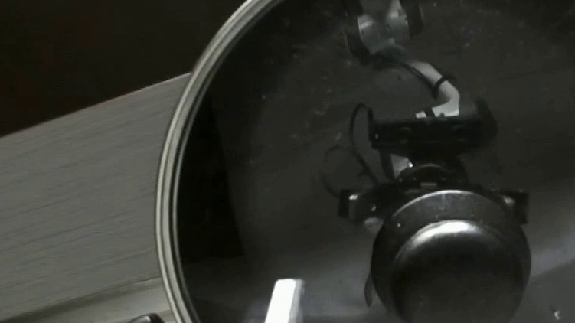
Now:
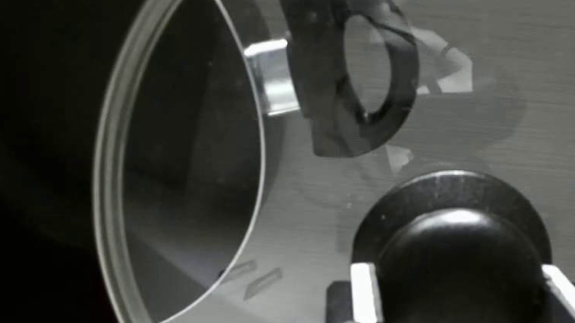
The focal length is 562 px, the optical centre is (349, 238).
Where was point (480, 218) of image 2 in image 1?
moved
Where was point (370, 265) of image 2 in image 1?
moved
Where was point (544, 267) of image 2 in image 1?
moved
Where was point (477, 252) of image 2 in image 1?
moved
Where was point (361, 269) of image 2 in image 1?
moved
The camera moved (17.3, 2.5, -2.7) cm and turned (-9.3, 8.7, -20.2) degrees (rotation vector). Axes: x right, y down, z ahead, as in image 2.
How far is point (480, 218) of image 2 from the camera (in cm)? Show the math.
Match in image 1: it moved, so can't triangulate
Depth ≈ 15.2 cm
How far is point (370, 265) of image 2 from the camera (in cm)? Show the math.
Match in image 1: it moved, so can't triangulate
Depth ≈ 16.3 cm
